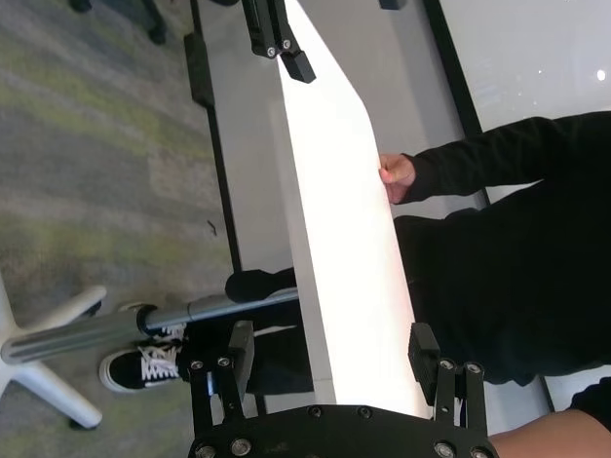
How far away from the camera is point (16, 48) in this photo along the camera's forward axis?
98.9 centimetres

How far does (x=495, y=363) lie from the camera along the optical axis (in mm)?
720

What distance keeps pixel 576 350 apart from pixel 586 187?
27.1 cm

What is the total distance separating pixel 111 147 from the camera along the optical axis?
1.193 metres

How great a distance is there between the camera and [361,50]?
59.69 inches

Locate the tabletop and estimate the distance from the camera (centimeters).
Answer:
[344,218], 39.0 centimeters

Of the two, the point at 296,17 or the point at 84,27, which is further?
the point at 84,27

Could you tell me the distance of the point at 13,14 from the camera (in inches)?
39.74

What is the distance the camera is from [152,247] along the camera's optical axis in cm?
123.9

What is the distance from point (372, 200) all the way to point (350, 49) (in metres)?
1.208

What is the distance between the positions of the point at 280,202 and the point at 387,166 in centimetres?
98.5

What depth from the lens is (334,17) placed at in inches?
62.23

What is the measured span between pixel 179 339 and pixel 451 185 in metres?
0.858

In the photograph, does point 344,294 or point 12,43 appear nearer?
point 344,294

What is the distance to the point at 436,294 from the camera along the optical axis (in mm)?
755

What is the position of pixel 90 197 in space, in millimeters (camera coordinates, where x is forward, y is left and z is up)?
(1072, 605, 89)

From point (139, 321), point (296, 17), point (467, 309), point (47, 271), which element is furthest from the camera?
point (47, 271)

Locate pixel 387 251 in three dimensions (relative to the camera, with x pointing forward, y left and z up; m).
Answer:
(0.555, -0.118, -0.033)
